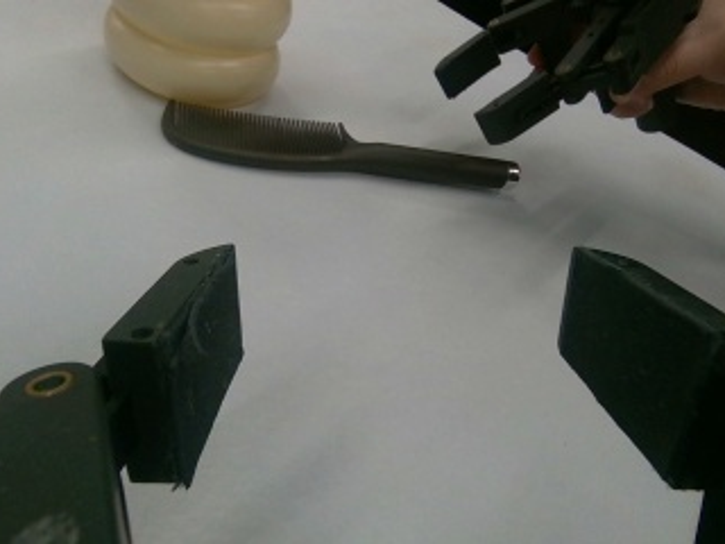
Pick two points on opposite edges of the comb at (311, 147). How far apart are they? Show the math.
Actual span ~ 21.5 cm
Edge pixels: (163, 128), (518, 174)
Apparent span = sqrt((518 - 163)**2 + (174 - 128)**2) = 358 px
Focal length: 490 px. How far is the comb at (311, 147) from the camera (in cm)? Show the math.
Depth = focal length * actual span / apparent span = 490 * 21.5 / 358 = 29.4 cm
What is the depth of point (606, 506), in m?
0.19
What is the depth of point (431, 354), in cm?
21.7
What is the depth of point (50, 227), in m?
0.20
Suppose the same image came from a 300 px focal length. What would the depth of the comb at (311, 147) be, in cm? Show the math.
Depth = focal length * actual span / apparent span = 300 * 21.5 / 358 = 18.0 cm
